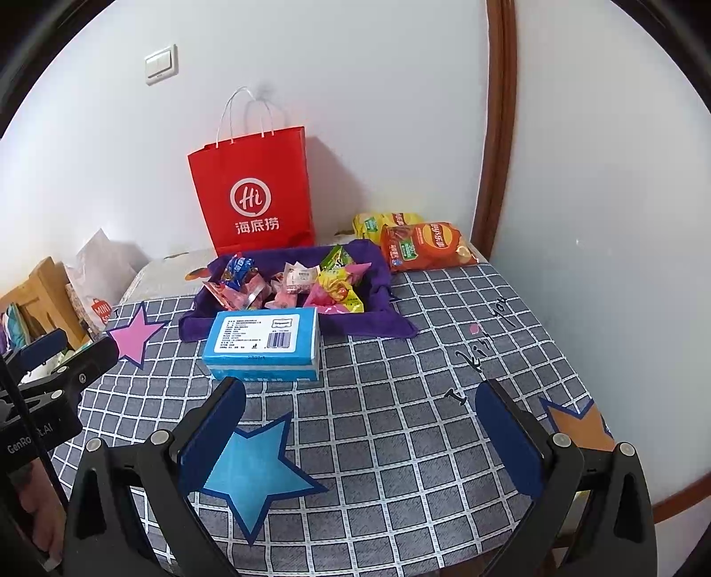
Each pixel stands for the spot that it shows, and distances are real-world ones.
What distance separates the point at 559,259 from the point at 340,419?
54.2 cm

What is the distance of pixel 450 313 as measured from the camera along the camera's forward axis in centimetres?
44.4

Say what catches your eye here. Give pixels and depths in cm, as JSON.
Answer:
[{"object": "blue tissue pack", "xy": [266, 341], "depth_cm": 33.2}]

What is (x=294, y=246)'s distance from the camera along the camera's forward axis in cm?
56.8

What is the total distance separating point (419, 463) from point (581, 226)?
1.685 ft

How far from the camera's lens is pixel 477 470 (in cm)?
24.8

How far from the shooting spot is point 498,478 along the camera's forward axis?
0.235 meters

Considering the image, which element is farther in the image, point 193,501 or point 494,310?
point 494,310

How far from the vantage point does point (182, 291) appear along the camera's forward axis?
1.667ft

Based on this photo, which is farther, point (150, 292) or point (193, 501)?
point (150, 292)

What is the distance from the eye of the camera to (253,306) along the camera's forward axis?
429 millimetres

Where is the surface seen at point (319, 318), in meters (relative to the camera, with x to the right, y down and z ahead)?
(-0.061, 0.024, 0.401)

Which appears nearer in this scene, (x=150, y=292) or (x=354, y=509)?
(x=354, y=509)

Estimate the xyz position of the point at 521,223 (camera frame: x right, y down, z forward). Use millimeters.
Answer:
(405, -200, 585)

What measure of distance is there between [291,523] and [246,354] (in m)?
0.209

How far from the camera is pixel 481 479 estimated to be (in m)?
0.239

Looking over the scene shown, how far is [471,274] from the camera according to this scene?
53.2 centimetres

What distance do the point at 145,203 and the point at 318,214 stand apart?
0.484 meters
